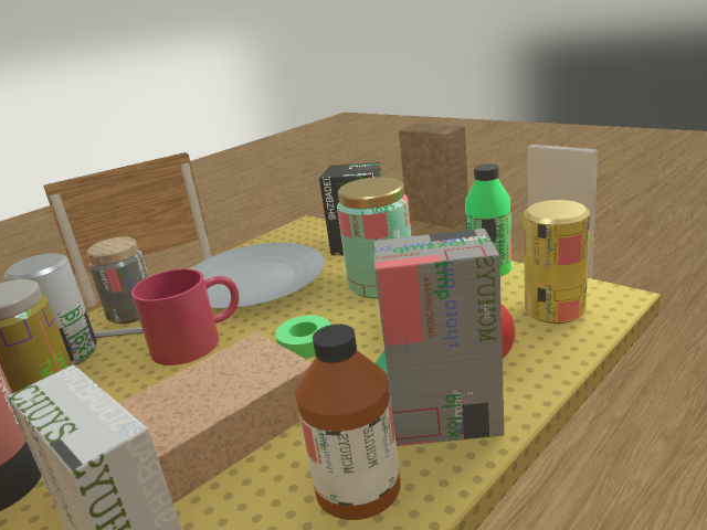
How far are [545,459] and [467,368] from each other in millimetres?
1357

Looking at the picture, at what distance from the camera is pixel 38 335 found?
60.4 cm

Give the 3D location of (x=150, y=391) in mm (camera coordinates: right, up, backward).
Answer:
(-184, -115, -551)

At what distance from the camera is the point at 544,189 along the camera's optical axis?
99.82 inches

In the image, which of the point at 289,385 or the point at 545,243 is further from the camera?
the point at 545,243

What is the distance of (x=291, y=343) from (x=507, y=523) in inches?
43.75

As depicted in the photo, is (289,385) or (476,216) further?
(476,216)

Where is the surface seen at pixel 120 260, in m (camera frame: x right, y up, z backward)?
(-0.288, 0.006, -0.753)

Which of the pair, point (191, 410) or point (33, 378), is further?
point (33, 378)

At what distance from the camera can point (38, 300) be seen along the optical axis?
0.608m

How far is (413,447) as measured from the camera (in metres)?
0.512

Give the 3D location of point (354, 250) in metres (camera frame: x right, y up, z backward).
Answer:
(0.001, 0.018, -0.740)

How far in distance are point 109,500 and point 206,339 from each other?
41.8 centimetres

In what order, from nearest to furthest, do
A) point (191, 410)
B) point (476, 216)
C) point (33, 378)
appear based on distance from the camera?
point (191, 410), point (33, 378), point (476, 216)

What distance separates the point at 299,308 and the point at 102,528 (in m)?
0.497

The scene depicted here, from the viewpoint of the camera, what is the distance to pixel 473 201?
0.747 m

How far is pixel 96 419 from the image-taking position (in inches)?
11.48

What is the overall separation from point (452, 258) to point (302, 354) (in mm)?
267

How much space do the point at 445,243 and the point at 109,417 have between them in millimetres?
277

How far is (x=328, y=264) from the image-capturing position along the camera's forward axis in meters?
0.879

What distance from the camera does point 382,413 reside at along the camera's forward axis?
42.7cm

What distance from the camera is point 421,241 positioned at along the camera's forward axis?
0.483m

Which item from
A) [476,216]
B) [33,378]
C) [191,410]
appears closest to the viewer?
[191,410]
